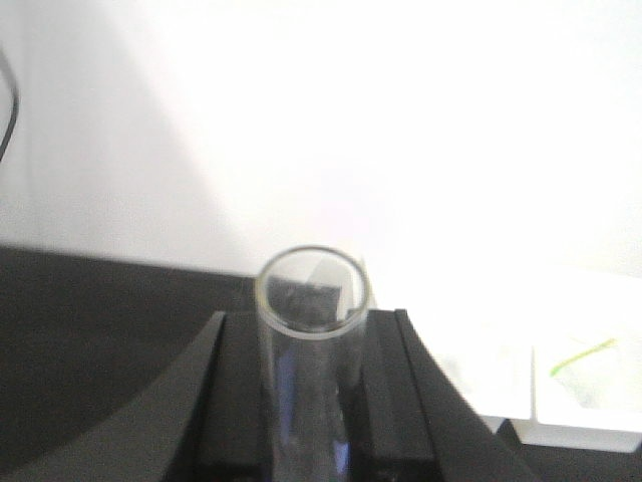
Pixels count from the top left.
Work out how far the spot at (506, 147) is from the camera's viewpoint. (in millimeters) No need to be exact. Answer in JSON.
Answer: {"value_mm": 678}
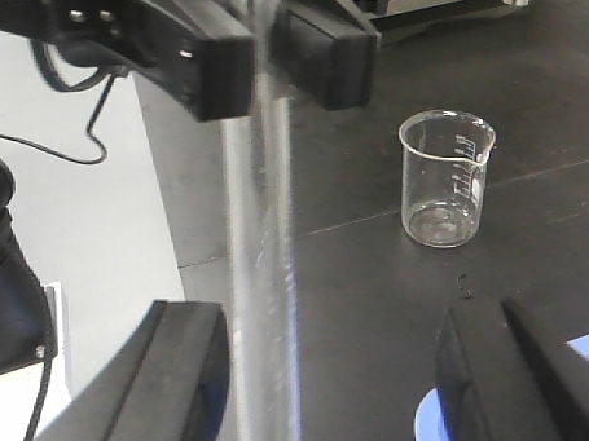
Work out how far the spot at (448, 210) is from the camera's viewpoint. (in millimeters) No need to be exact. Answer in JSON.
Answer: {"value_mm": 534}
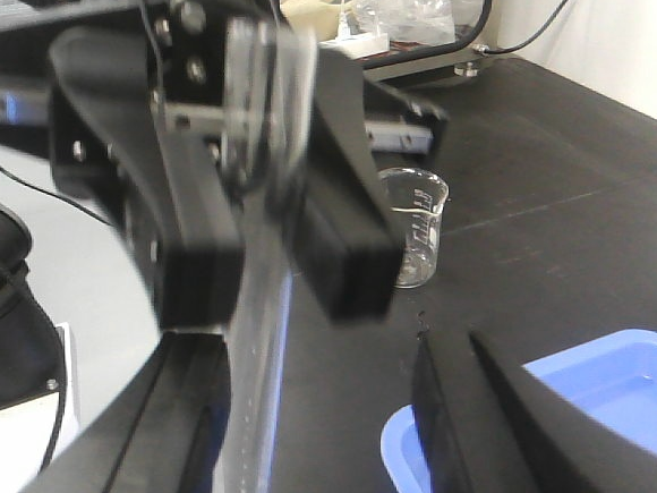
Work out how far the spot at (203, 274) is from the camera's viewpoint. (in millimeters) No need to be exact. Answer in JSON.
Answer: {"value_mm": 91}
